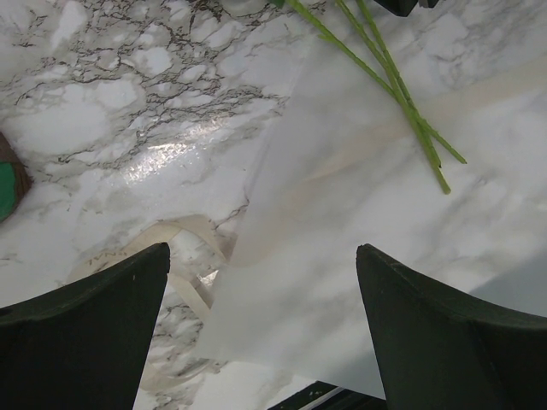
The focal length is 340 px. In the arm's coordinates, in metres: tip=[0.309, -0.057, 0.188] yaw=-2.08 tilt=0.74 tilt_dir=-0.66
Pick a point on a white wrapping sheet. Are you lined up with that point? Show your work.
White wrapping sheet: pixel (346, 181)
Spot straight below the gripper: (245, 202)
Error right in the picture ~ 0.099 m
Error up in the picture ~ 0.018 m
Picture right, in the arm's axes = (cos(yaw), sin(yaw)) = (cos(-2.08), sin(-2.08)) = (-0.487, -0.873)
Picture up, in the arm's axes = (-sin(yaw), cos(yaw)) = (0.873, -0.487)
Move = error right * picture right + error up * picture up = 0.099 * (-0.487, -0.873) + 0.018 * (0.873, -0.487) = (-0.032, -0.095) m
Goal = tip + move = (0.309, -0.057) + (-0.032, -0.095) = (0.277, -0.152) m
Length of the move = sqrt((-0.032)**2 + (-0.095)**2) = 0.100 m
Lined up (within 0.02 m)? 0.100 >= 0.02, so no
